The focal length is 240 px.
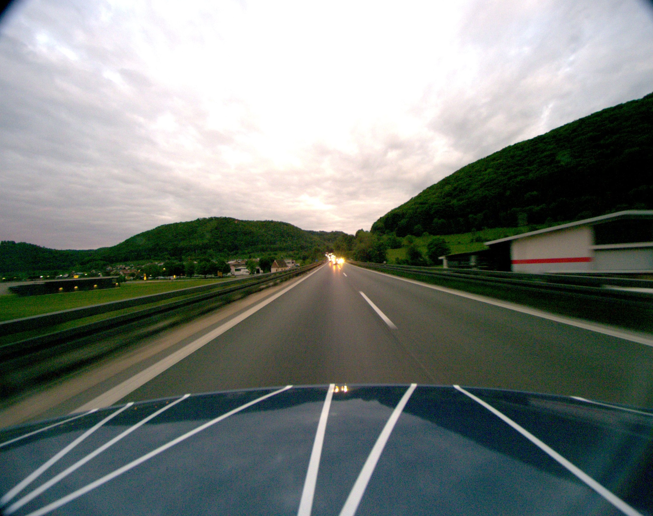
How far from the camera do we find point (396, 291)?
39.5 feet

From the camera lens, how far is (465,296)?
9.95 m

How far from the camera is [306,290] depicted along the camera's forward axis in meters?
13.9

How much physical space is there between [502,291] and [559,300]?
2.19 metres

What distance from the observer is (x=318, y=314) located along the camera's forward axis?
24.8 ft

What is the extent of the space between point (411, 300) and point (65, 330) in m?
9.32

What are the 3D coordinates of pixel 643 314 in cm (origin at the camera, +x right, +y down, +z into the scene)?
(608, 108, 445)

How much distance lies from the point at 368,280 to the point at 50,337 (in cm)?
1671

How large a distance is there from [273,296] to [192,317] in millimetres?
5177

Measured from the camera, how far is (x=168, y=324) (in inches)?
246

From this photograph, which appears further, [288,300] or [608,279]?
[608,279]

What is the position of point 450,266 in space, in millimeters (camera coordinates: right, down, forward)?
(27883, 2009, 53758)

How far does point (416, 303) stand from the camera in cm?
880

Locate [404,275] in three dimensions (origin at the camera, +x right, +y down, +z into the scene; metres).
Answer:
(6.60, 1.49, 20.23)

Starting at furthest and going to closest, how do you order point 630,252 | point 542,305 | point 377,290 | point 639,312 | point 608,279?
point 630,252
point 608,279
point 377,290
point 542,305
point 639,312

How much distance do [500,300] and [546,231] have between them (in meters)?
32.2

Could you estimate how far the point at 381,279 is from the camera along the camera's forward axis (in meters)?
19.6

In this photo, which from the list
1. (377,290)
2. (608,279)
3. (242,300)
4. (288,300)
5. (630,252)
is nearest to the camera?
(288,300)

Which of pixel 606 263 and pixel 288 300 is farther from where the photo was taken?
pixel 606 263

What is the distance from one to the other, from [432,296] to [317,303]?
16.4ft

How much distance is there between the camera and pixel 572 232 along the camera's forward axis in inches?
1180

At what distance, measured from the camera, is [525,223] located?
21236 millimetres
